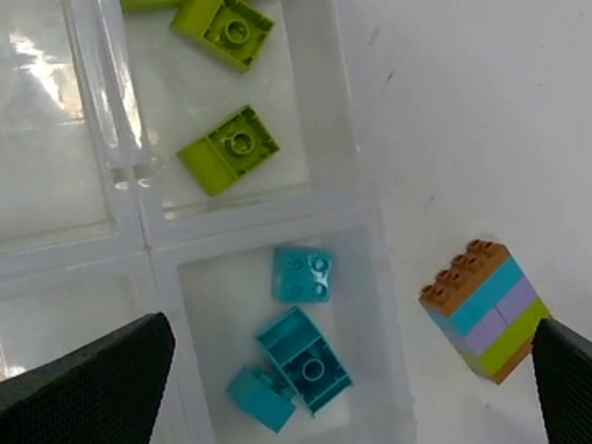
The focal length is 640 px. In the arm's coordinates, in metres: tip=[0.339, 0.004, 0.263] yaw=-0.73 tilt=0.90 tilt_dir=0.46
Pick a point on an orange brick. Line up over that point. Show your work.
Orange brick: pixel (469, 269)
Where the gripper would land: (209, 260)
Offset right in the picture ≈ 0.182 m
Offset up in the picture ≈ -0.014 m
Picture right, in the arm's axes = (cos(yaw), sin(yaw)) = (cos(-0.73), sin(-0.73)) = (0.745, -0.667)
Picture up, in the arm's axes = (-sin(yaw), cos(yaw)) = (0.667, 0.745)
Move = offset right × picture right + offset up × picture up = 0.182 × (0.745, -0.667) + (-0.014) × (0.667, 0.745) = (0.126, -0.132) m
New position = tip + move = (0.339, 0.004) + (0.126, -0.132) = (0.465, -0.128) m
Length of the move = √(0.126² + (-0.132)²) = 0.182 m
Lined up to begin with (within 0.02 m)? 0.182 ≥ 0.02, so no
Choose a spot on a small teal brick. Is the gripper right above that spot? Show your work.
Small teal brick: pixel (263, 397)
Where the gripper would land: (209, 260)
Offset right in the picture ≈ 0.038 m
Offset up in the picture ≈ -0.084 m
Picture right, in the arm's axes = (cos(yaw), sin(yaw)) = (cos(-0.73), sin(-0.73)) = (0.745, -0.667)
Picture up, in the arm's axes = (-sin(yaw), cos(yaw)) = (0.667, 0.745)
Move = offset right × picture right + offset up × picture up = 0.038 × (0.745, -0.667) + (-0.084) × (0.667, 0.745) = (-0.028, -0.088) m
New position = tip + move = (0.339, 0.004) + (-0.028, -0.088) = (0.311, -0.084) m
Length of the move = √((-0.028)² + (-0.088)²) = 0.092 m
Lined up (within 0.02 m)? 0.092 ≥ 0.02, so no
